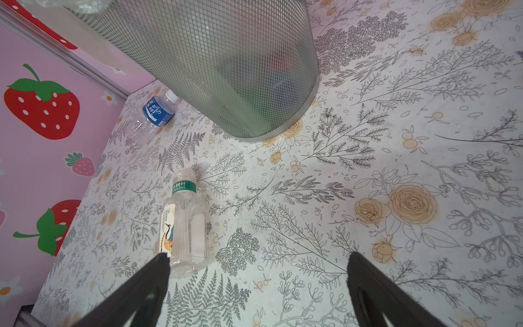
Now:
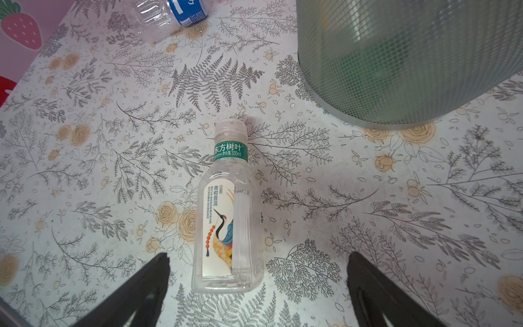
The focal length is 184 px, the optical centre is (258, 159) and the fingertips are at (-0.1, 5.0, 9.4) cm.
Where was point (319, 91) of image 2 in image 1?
[228, 132]
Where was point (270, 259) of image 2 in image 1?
[217, 251]
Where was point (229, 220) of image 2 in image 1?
[171, 225]
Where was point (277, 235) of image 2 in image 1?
[220, 233]
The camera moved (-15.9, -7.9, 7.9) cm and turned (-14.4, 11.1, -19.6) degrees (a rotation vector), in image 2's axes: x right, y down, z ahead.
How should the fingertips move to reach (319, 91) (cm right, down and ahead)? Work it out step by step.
Match in image 1: (228, 132)
Lens distortion: small
Corrected for the turn = (228, 132) rotated by (14.4, -11.1, 19.6) degrees = (207, 63)
Disparity in x = 207 - 319 = -112 px
Pixels from centre = 207 - 258 = -51 px
Depth = (focal length · move right - pixels from centre · move ahead) / disparity = (184 · (-15.9) - (-51) · 7.9) / (-112) = (-2925.6 - (-402.9)) / (-112) = -2522.7 / (-112) = 22.5 cm
Right of the camera ≈ 7.5 cm
Down from the camera ≈ -7.8 cm
Offset = (right, down, depth) - fingertips = (7.5, -7.8, 22.5) - (-0.1, 5.0, 9.4) = (7.6, -12.8, 13.1) cm
If I closed now, would that point be between the fingertips? no
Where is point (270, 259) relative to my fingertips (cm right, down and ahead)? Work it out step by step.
Match in image 1: (217, 251)
Lens distortion: small
Corrected for the turn = (217, 251) rotated by (14.4, -11.1, 19.6) degrees = (161, 180)
Disparity in x = 161 - 270 = -109 px
Pixels from centre = 161 - 258 = -97 px
Depth = (focal length · move right - pixels from centre · move ahead) / disparity = (184 · (-15.9) - (-97) · 7.9) / (-109) = (-2925.6 - (-766.3)) / (-109) = -2159.3 / (-109) = 19.8 cm
Right of the camera ≈ 1.3 cm
Down from the camera ≈ 10.2 cm
Offset = (right, down, depth) - fingertips = (1.3, 10.2, 19.8) - (-0.1, 5.0, 9.4) = (1.4, 5.2, 10.4) cm
If I closed now, would that point be between the fingertips? no
